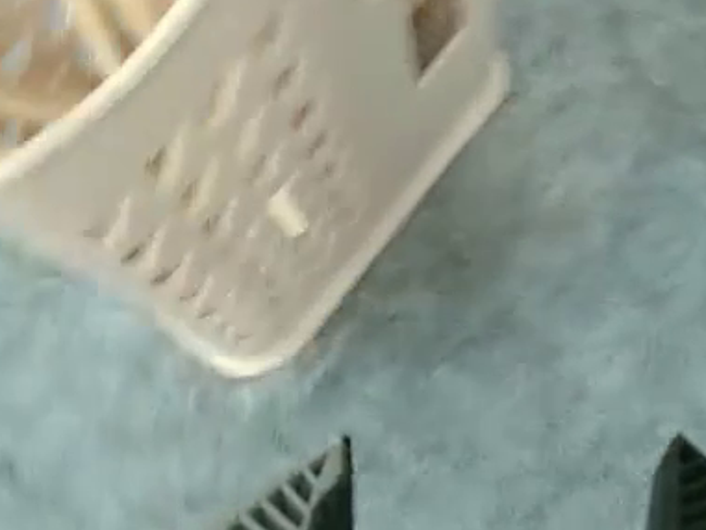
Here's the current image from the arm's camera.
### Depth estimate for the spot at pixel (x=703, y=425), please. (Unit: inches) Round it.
9 in from the camera.

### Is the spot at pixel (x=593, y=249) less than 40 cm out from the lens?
Yes

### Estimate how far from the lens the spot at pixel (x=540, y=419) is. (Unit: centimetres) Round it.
It's 24 cm away.

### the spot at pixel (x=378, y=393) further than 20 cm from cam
Yes

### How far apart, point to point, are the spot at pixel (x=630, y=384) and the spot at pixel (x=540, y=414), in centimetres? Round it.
3 cm

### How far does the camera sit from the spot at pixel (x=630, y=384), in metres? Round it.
0.24 m, roughly.

